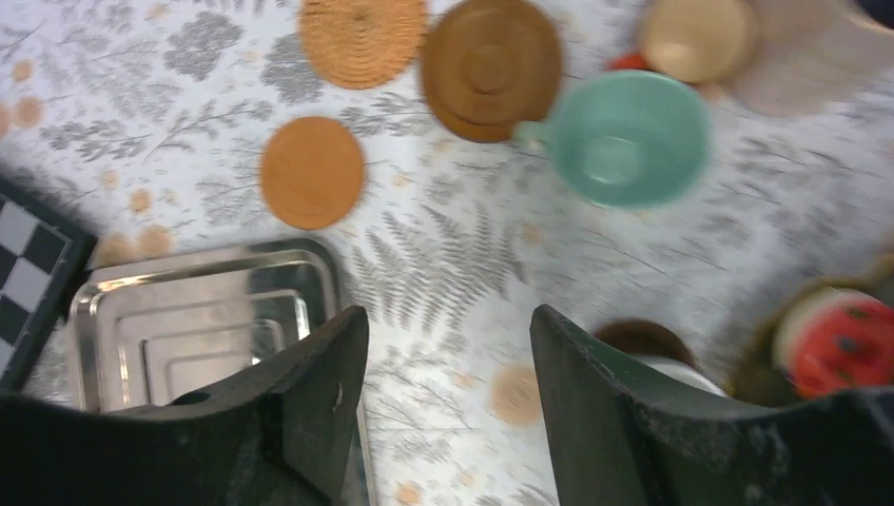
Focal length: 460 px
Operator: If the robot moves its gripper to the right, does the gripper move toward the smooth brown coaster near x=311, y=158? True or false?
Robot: False
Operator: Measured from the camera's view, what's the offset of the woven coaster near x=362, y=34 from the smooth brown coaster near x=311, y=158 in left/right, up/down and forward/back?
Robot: Right: 4.1 centimeters, up: 9.8 centimeters, back: 0.4 centimeters
